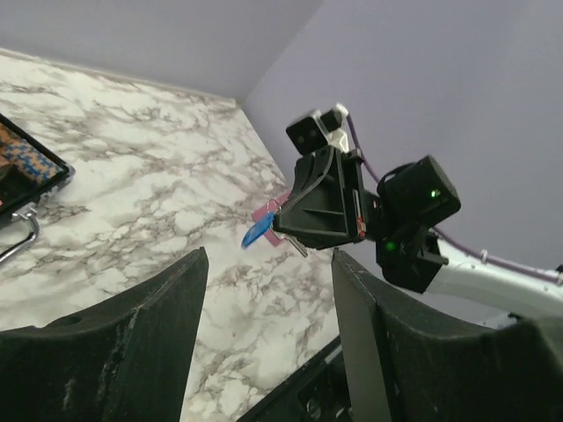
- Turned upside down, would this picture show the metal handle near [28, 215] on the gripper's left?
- no
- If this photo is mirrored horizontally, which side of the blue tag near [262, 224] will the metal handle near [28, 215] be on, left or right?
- right
